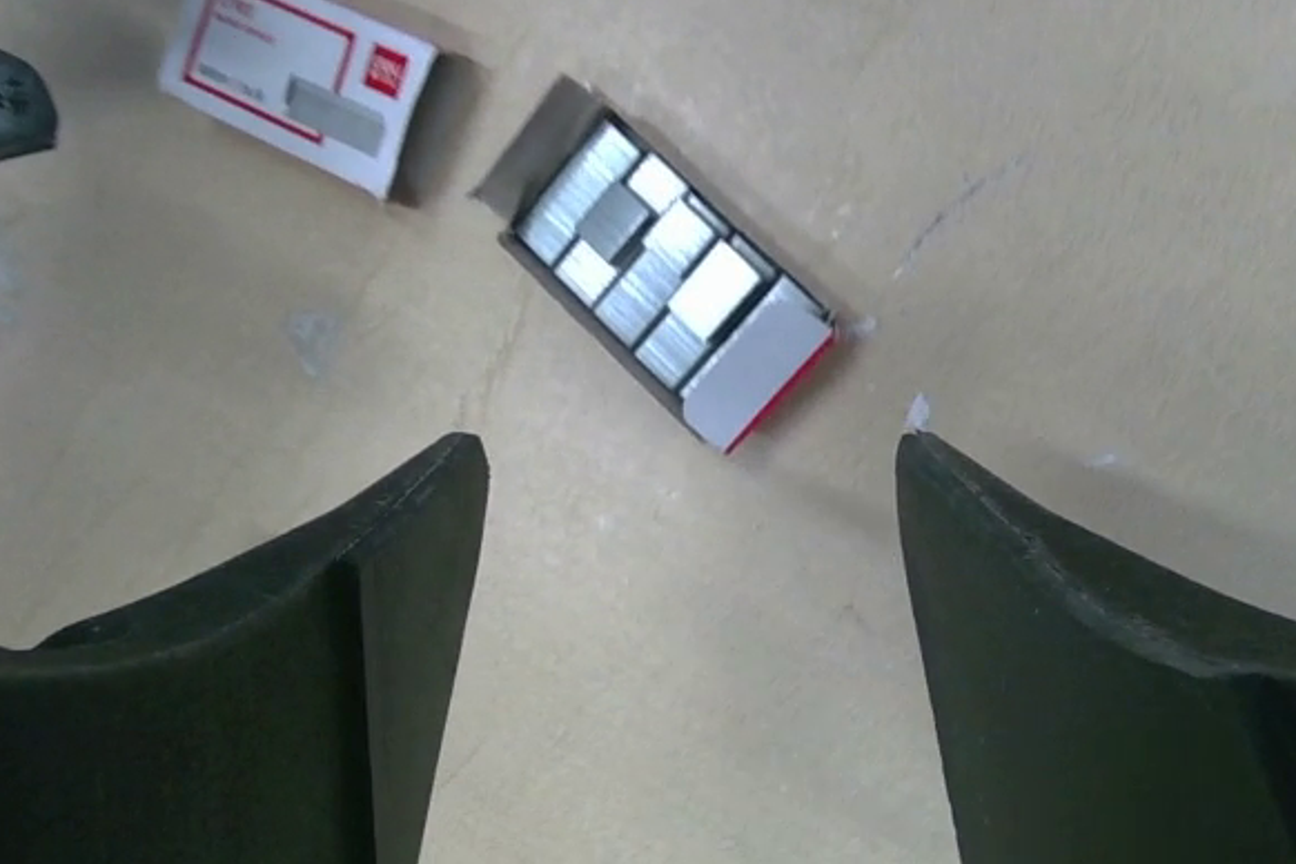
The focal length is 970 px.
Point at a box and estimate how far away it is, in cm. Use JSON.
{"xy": [711, 317], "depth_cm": 20.6}
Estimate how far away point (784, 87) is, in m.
0.207
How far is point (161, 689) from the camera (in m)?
0.061
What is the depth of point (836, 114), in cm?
20.5
